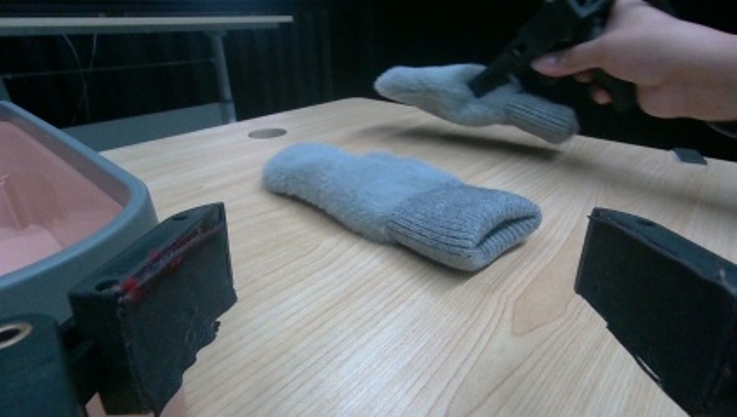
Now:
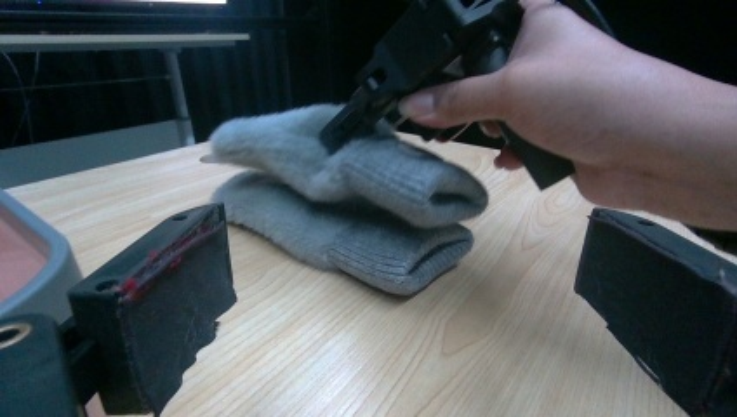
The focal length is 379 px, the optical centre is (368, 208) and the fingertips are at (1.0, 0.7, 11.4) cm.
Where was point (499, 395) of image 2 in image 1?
[581, 379]
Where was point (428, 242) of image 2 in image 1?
[496, 215]
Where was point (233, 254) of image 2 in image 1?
[287, 224]
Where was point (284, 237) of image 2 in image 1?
[339, 208]
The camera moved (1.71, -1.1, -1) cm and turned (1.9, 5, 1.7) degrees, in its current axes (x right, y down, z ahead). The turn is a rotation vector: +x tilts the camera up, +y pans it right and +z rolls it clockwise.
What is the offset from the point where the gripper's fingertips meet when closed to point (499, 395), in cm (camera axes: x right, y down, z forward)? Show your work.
Same point in image 1: (581, 379)
Lens distortion: small
Without the rotation = (581, 379) rotated by (-1.9, -5, -1.7) degrees = (547, 381)
Parallax in x = 547 - 499 = 48 px
Pixels from centre = 547 - 368 = 179 px
Depth = (focal length * move right - pixels from centre * move ahead) / parallax = (379 * 1.71 - 179 * (-1)) / 48 = (648.09 - (-179)) / 48 = 827.09 / 48 = 17.2 cm
Right of the camera = (x - centre x) * depth / focal length = (499 - 368) * 17.2 / 379 = 5.9 cm
Down from the camera = (y - centre y) * depth / focal length = (395 - 208) * 17.2 / 379 = 8.5 cm
From the fingertips = (right, down, depth) - fingertips = (5.9, 8.5, 17.2) - (1.0, 0.7, 11.4) = (4.9, 7.8, 5.8) cm
If I closed now, would that point be between the fingertips? no
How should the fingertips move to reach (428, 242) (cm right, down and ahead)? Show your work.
Same point in image 1: (496, 215)
Lens distortion: small
Without the rotation = (496, 215) rotated by (-1.9, -5, -1.7) degrees = (461, 224)
Parallax in x = 461 - 428 = 33 px
Pixels from centre = 461 - 368 = 93 px
Depth = (focal length * move right - pixels from centre * move ahead) / parallax = (379 * 1.71 - 93 * (-1)) / 33 = (648.09 - (-93)) / 33 = 741.09 / 33 = 22.5 cm
Right of the camera = (x - centre x) * depth / focal length = (428 - 368) * 22.5 / 379 = 3.6 cm
Down from the camera = (y - centre y) * depth / focal length = (242 - 208) * 22.5 / 379 = 2.0 cm
From the fingertips = (right, down, depth) - fingertips = (3.6, 2.0, 22.5) - (1.0, 0.7, 11.4) = (2.6, 1.3, 11.1) cm
If I closed now, would that point be between the fingertips? no
